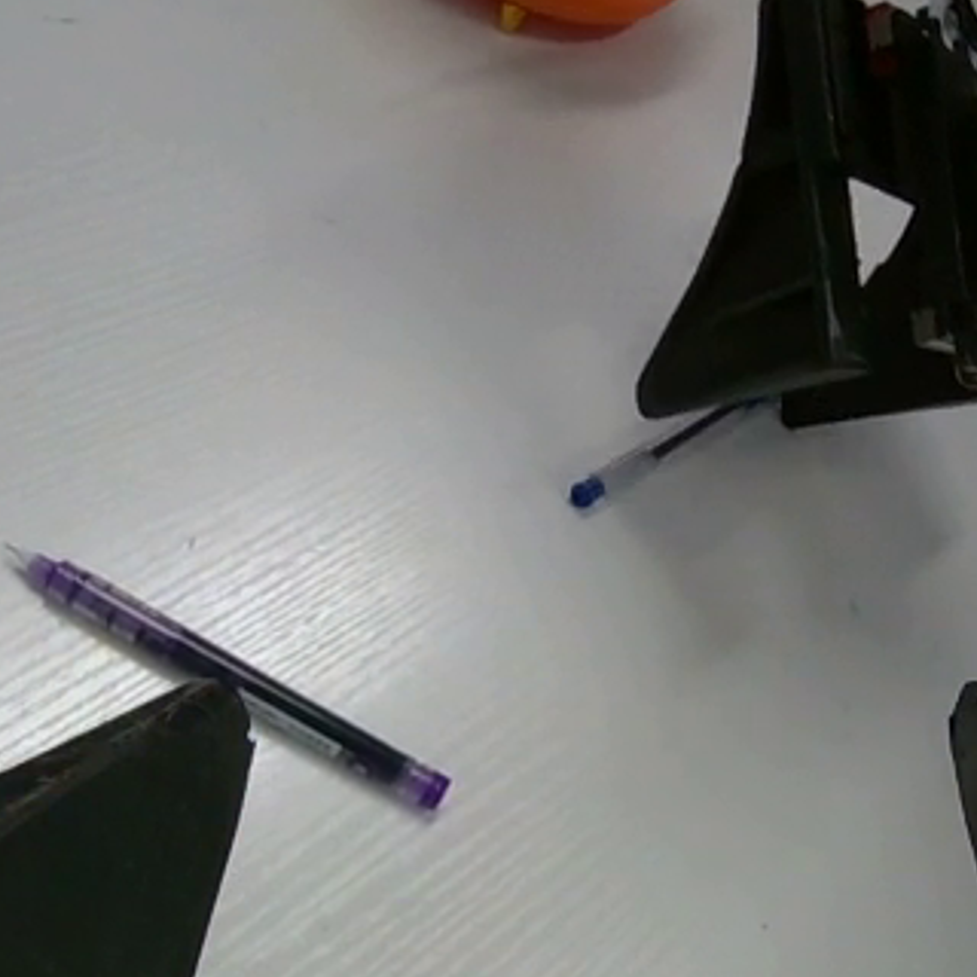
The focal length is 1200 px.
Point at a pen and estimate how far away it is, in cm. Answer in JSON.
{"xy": [62, 584], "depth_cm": 28.5}
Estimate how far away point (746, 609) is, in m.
0.377
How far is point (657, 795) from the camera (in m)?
0.331
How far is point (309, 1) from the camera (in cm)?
43.2
